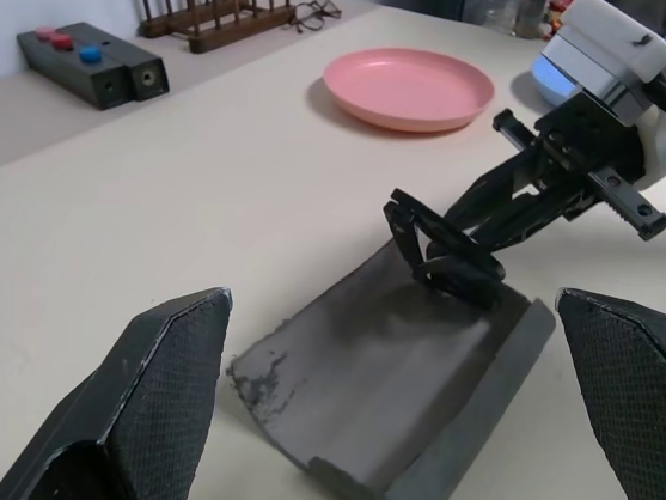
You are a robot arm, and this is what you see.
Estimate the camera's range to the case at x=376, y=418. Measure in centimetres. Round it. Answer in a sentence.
The picture puts the case at x=376, y=418 at a depth of 23 centimeters.

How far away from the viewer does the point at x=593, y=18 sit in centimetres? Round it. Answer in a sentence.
Relative to the camera, the point at x=593, y=18 sits at a depth of 19 centimeters.

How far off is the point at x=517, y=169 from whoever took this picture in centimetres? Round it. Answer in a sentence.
In camera coordinates, the point at x=517, y=169 has a depth of 25 centimeters.

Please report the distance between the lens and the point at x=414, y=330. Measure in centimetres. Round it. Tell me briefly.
The point at x=414, y=330 is at a depth of 27 centimeters.

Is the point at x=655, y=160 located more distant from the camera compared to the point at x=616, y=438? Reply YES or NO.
YES

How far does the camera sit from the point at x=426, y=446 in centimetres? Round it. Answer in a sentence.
From the viewpoint of this photo, the point at x=426, y=446 is 22 centimeters away.

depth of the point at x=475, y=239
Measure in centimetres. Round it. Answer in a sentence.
The point at x=475, y=239 has a depth from the camera of 26 centimeters.

